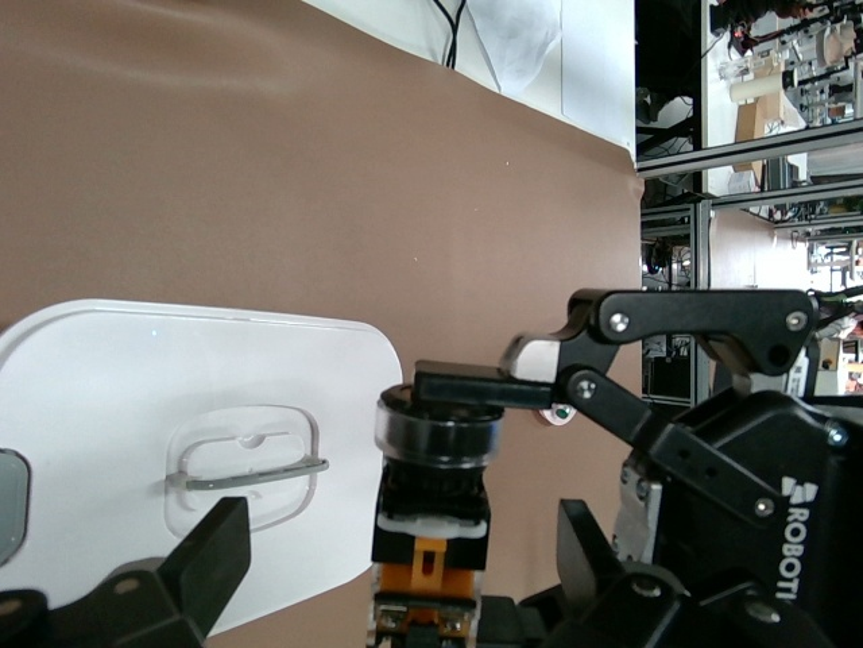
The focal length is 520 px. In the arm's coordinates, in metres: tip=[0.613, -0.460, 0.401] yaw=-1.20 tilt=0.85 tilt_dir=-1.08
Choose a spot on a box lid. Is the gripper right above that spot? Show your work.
Box lid: at (122, 404)
Spot straight below the gripper: (402, 527)
Offset right in the image ≈ -0.004 m
Offset up in the image ≈ 0.018 m
Image right, in the arm's axes = (cos(yaw), sin(yaw)) = (cos(-1.20), sin(-1.20)) = (0.362, -0.932)
Image up, in the arm's axes = (-sin(yaw), cos(yaw)) = (0.932, 0.362)
Move = offset right × image right + offset up × image up = -0.004 × (0.362, -0.932) + 0.018 × (0.932, 0.362) = (0.015, 0.010) m
Target = tip + move = (0.613, -0.460) + (0.015, 0.010) = (0.628, -0.450) m
Distance to move = √(0.015² + 0.010²) = 0.018 m
Lined up (within 0.02 m)? 0.018 < 0.02, so yes
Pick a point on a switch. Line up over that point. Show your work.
Switch: at (432, 528)
Spot straight below the gripper: (402, 527)
Offset right in the image ≈ -0.007 m, after correcting for the viewing angle (in raw pixels, the point is right of the landing spot)
Offset up in the image ≈ 0.006 m
Image right, in the arm's axes = (cos(yaw), sin(yaw)) = (cos(-1.20), sin(-1.20)) = (0.362, -0.932)
Image up, in the arm's axes = (-sin(yaw), cos(yaw)) = (0.932, 0.362)
Move = offset right × image right + offset up × image up = -0.007 × (0.362, -0.932) + 0.006 × (0.932, 0.362) = (0.003, 0.009) m
Target = tip + move = (0.613, -0.460) + (0.003, 0.009) = (0.616, -0.451) m
Distance to move = √(0.003² + 0.009²) = 0.009 m
Lined up to begin with (within 0.02 m)? 0.009 < 0.02, so yes
